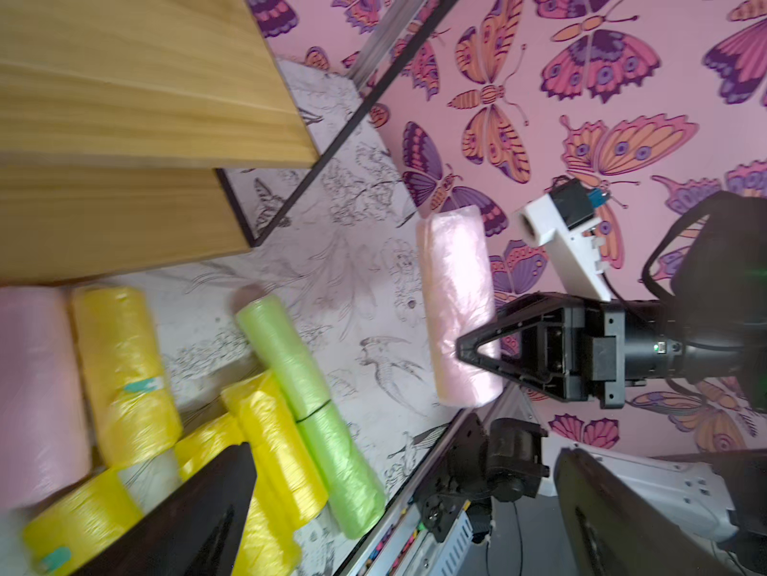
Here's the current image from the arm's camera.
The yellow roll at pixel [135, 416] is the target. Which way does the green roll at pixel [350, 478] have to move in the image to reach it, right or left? left
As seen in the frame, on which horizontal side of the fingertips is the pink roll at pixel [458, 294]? right
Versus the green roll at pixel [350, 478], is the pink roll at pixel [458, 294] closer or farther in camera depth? closer
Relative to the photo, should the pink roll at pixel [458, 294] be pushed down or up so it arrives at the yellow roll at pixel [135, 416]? down
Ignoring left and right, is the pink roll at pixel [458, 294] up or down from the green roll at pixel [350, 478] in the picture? up
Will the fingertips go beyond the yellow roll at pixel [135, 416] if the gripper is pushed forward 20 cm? yes
